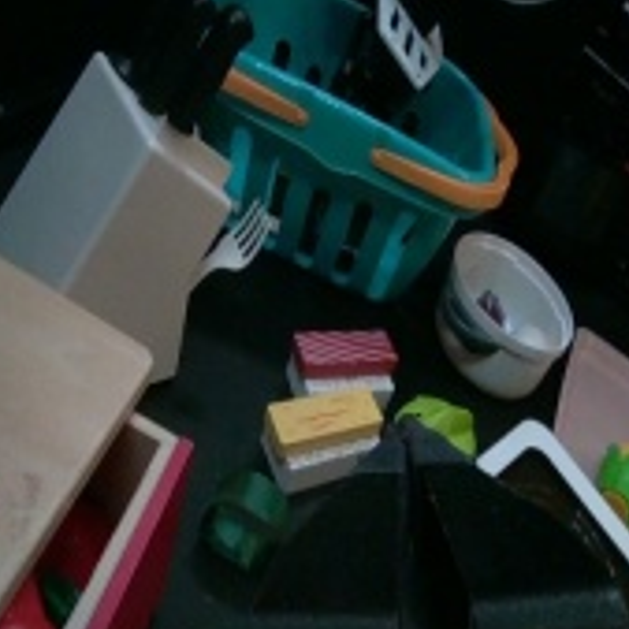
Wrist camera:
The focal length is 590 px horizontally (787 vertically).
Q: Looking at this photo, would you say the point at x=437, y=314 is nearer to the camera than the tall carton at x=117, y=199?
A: nope
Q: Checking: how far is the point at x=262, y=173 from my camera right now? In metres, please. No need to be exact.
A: It's about 0.46 m away.
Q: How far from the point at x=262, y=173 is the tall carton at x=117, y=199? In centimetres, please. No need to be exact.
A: Best guess: 16 cm.
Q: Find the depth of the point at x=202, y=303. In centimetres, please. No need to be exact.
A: Depth: 45 cm.
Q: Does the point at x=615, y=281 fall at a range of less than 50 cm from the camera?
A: nope
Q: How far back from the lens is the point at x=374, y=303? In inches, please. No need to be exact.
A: About 20 in.
